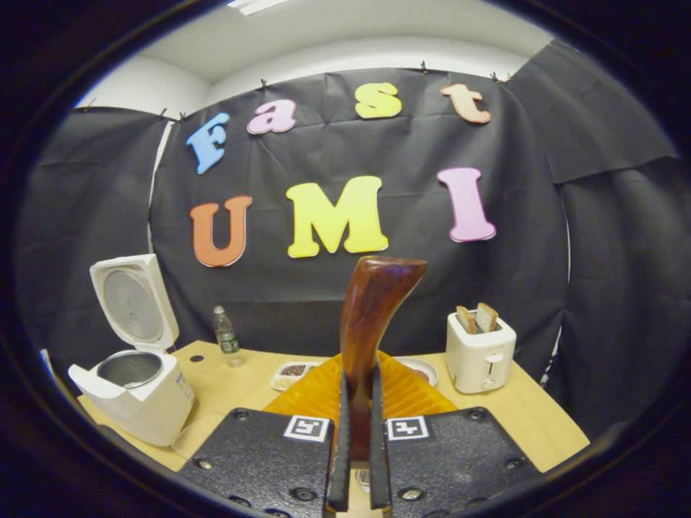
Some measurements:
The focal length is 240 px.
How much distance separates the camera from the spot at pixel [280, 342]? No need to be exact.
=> About 81 centimeters.
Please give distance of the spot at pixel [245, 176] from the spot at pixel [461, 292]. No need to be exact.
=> About 98 centimeters.
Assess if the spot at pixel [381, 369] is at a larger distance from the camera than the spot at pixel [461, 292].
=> No.
